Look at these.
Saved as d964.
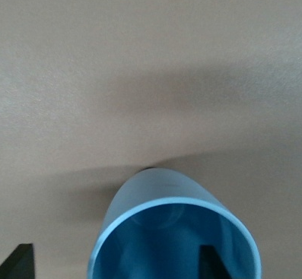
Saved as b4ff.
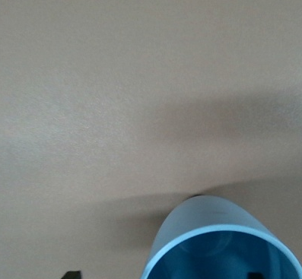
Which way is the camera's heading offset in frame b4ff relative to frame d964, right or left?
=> left
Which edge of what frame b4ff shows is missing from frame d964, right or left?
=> left
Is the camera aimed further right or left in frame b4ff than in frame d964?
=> left
